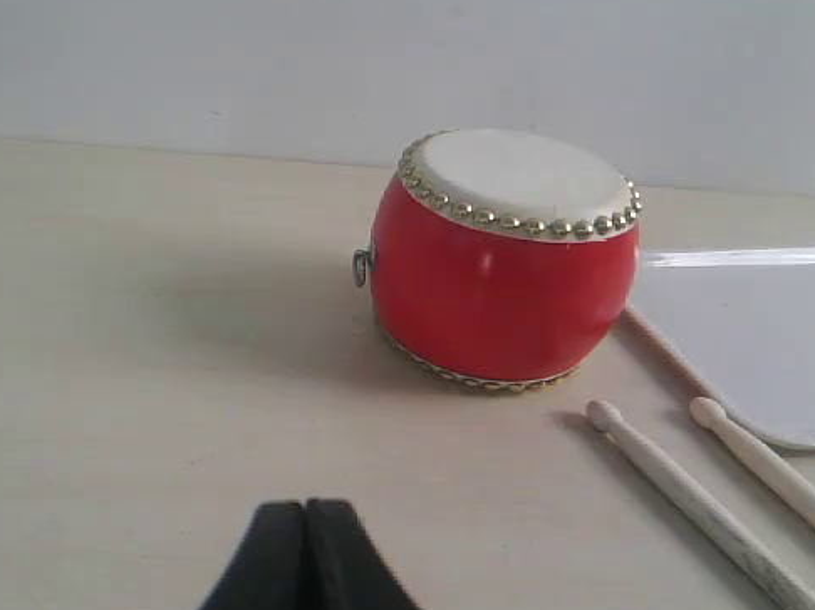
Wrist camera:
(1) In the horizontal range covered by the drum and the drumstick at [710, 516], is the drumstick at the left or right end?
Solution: right
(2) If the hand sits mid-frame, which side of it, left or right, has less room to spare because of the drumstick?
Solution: right
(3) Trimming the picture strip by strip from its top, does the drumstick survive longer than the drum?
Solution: yes
